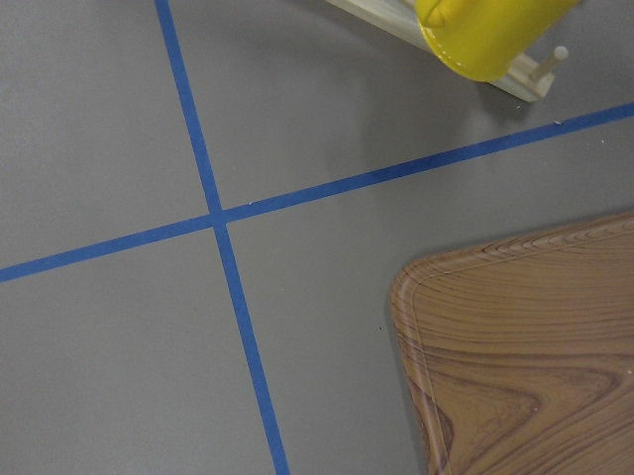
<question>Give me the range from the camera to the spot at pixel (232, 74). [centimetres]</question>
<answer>Approximately 34.8 cm</answer>
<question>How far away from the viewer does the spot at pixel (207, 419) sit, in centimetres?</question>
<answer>Approximately 34.2 cm</answer>
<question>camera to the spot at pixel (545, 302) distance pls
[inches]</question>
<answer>Approximately 12.8 in</answer>
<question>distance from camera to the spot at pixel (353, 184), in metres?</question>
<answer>Approximately 0.344 m</answer>
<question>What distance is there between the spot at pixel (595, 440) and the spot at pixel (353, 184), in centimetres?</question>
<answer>Approximately 24.9 cm</answer>
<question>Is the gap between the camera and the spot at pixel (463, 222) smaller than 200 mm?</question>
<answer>Nope</answer>
